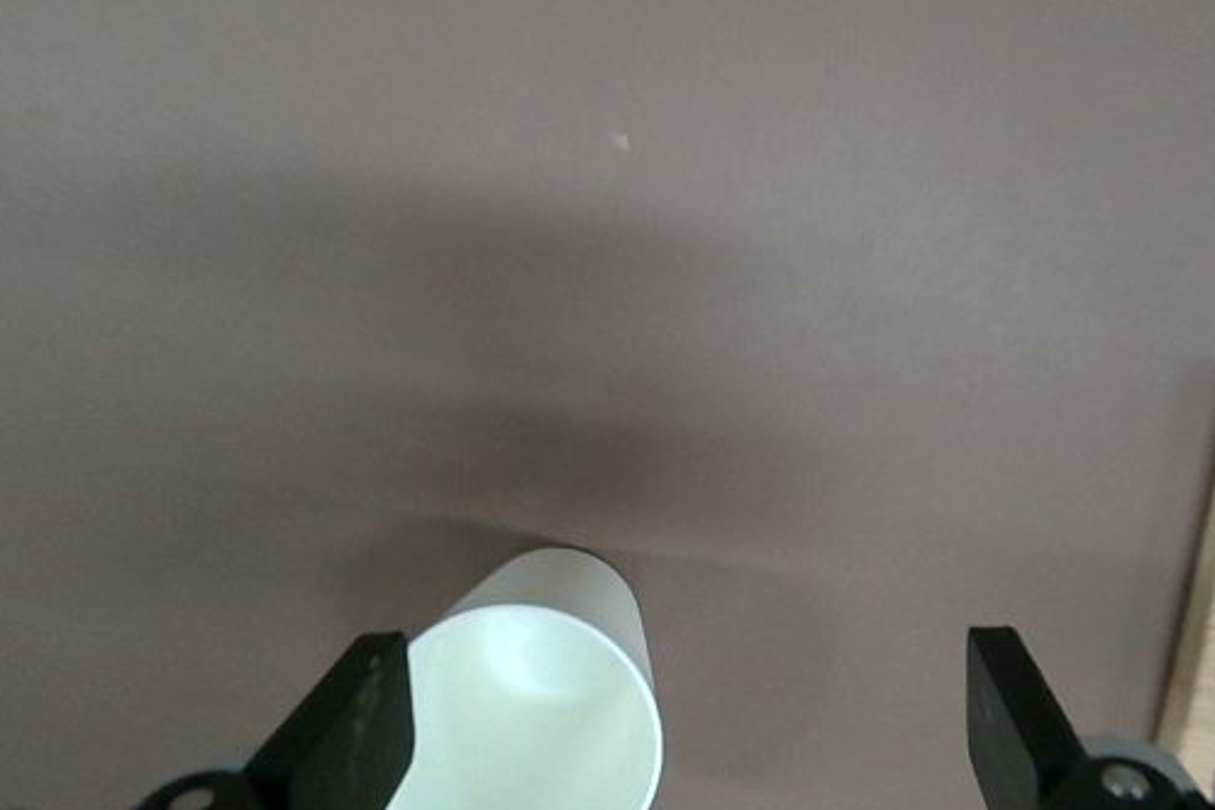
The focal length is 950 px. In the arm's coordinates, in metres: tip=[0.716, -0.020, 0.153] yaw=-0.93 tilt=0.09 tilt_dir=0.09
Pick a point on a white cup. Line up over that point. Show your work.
White cup: at (530, 784)
Where the gripper would land: (691, 458)
Error right in the picture: about -0.048 m
Error up in the picture: about -0.085 m
Picture right, in the arm's axes = (cos(yaw), sin(yaw)) = (cos(-0.93), sin(-0.93)) = (0.598, -0.802)
Picture up, in the arm's axes = (-sin(yaw), cos(yaw)) = (0.802, 0.598)
Move = error right * picture right + error up * picture up = -0.048 * (0.598, -0.802) + (-0.085) * (0.802, 0.598) = (-0.097, -0.012) m
New position = tip + move = (0.716, -0.020) + (-0.097, -0.012) = (0.619, -0.032) m
Length of the move = sqrt((-0.097)^2 + (-0.012)^2) = 0.098 m
Lined up before moving (within 0.02 m)? 0.098 >= 0.02, so no
